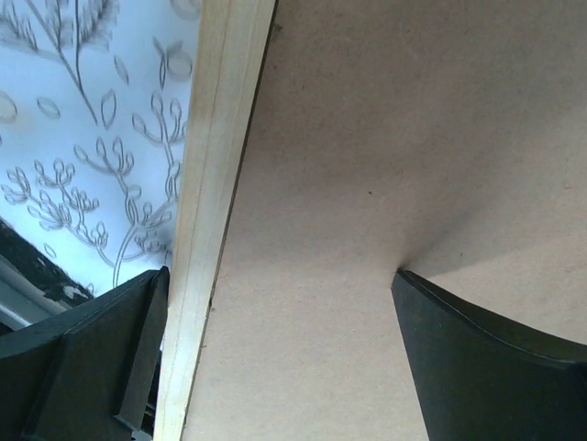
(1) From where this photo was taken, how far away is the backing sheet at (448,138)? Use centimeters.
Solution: around 12.2 cm
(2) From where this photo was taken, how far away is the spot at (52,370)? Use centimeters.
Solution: around 7.2 cm
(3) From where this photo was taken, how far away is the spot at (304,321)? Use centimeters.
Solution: around 17.8 cm
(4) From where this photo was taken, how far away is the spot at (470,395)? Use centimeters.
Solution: around 8.7 cm
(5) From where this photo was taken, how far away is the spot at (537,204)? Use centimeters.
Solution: around 13.9 cm
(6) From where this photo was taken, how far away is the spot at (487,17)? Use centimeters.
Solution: around 9.9 cm
